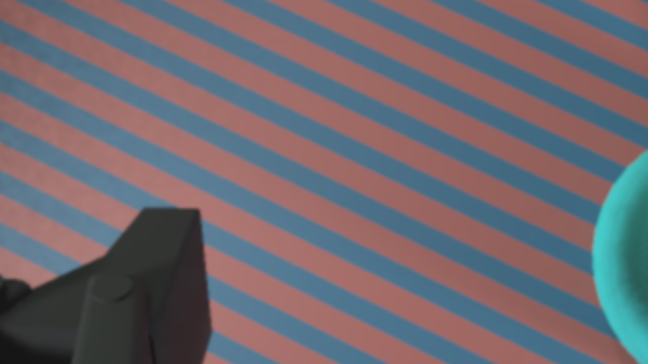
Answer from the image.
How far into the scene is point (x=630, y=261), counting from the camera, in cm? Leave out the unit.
20.9
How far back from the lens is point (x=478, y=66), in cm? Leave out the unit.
25.4
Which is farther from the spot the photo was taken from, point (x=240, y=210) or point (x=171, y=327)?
point (x=240, y=210)
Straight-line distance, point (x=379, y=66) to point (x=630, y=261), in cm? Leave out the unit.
10.0
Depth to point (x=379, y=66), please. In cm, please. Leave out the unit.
25.7
